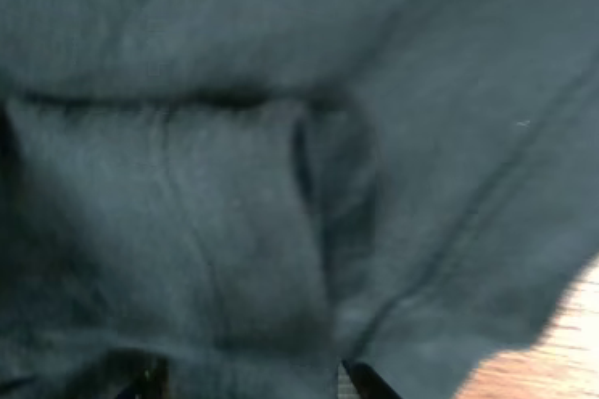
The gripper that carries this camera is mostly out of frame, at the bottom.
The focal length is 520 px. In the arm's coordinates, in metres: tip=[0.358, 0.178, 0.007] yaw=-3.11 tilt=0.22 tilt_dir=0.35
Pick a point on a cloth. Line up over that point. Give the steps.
Cloth: pixel (256, 140)
Going straight down, the gripper lands at: (282, 326)
Gap right in the picture ≈ -0.006 m
Gap up in the picture ≈ 0.040 m
Picture right, in the arm's axes = (cos(yaw), sin(yaw)) = (cos(-3.11), sin(-3.11)) = (-1.000, -0.032)
Picture up, in the arm's axes = (-sin(yaw), cos(yaw)) = (0.032, -1.000)
Move = gap right × picture right + gap up × picture up = -0.006 × (-1.000, -0.032) + 0.040 × (0.032, -1.000) = (0.007, -0.040) m
New position = tip + move = (0.358, 0.178) + (0.007, -0.040) = (0.365, 0.138) m
Length of the move = √(0.007² + (-0.040)²) = 0.041 m
Already lined up (within 0.02 m)? 0.041 ≥ 0.02, so no
